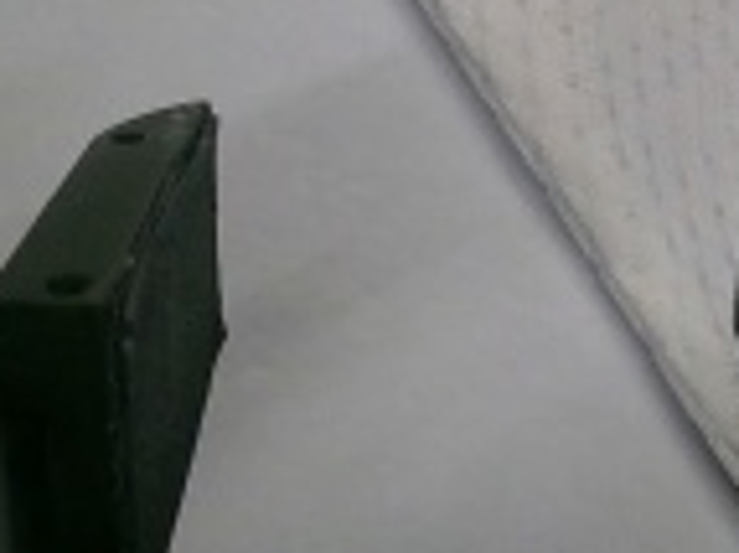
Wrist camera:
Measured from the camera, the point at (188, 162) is 10cm away.
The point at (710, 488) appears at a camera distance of 15cm.
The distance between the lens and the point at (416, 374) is 15cm.
